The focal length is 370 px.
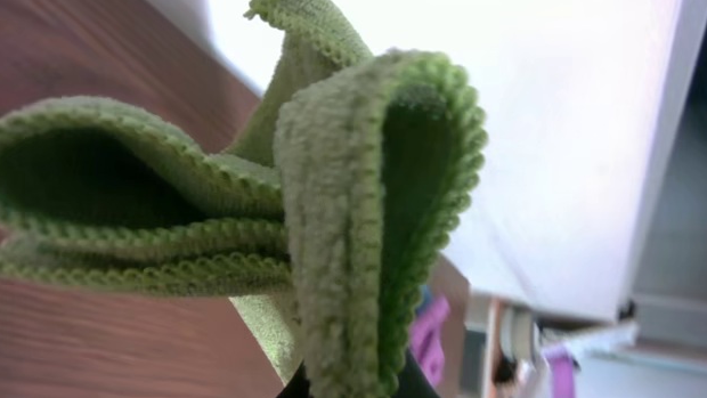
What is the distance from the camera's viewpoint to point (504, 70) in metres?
0.355

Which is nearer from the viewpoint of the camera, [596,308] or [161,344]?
[161,344]

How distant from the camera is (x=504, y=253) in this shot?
0.872 metres

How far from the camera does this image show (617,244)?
696 mm

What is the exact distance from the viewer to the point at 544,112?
0.403m

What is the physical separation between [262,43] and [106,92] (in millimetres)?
153

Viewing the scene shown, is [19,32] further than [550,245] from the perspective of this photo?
No

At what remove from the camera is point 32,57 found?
0.234 m

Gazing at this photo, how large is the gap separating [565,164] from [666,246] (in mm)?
510

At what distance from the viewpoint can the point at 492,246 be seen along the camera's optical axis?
83.8 centimetres

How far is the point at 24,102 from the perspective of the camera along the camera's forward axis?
230 mm

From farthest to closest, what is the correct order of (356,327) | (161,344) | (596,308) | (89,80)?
(596,308)
(161,344)
(89,80)
(356,327)

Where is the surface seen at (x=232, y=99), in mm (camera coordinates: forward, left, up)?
(363, 119, 97)

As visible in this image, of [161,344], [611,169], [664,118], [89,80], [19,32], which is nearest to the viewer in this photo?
[19,32]

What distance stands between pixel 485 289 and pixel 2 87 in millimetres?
1266

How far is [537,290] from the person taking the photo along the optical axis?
1.136 meters

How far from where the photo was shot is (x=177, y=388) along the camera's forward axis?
31.3cm

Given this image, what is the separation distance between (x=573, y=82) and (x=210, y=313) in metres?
0.408

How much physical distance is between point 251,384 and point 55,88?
12.27 inches

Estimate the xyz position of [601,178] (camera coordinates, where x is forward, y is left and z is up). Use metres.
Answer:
(0.500, -0.339, 0.028)

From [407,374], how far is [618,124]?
452 millimetres

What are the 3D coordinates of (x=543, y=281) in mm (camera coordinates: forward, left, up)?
(1029, -532, -230)

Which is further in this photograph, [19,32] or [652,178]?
[652,178]
